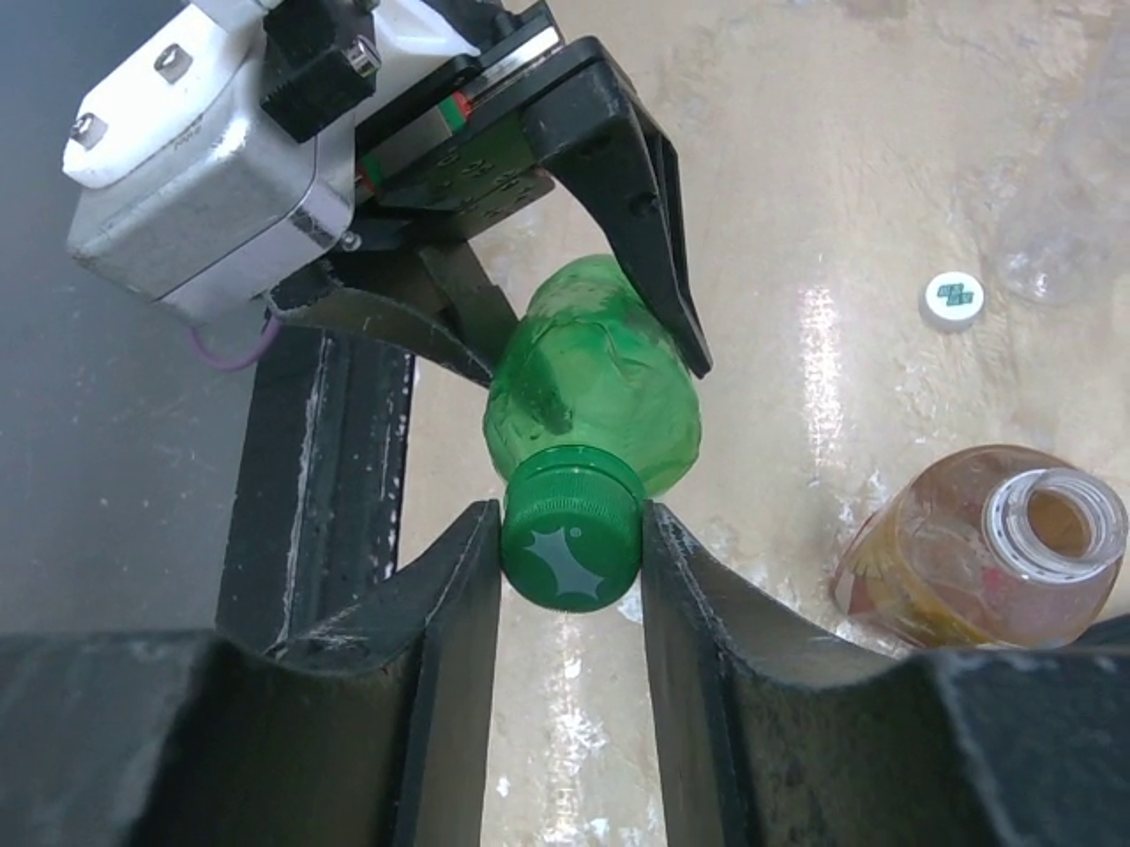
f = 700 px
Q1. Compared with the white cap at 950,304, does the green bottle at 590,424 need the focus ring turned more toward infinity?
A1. No

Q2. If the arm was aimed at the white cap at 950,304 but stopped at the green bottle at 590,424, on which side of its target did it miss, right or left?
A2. Left

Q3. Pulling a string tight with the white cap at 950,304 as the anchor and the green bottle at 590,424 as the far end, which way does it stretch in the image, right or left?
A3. Left

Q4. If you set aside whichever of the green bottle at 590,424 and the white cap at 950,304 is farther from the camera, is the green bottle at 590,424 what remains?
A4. Yes

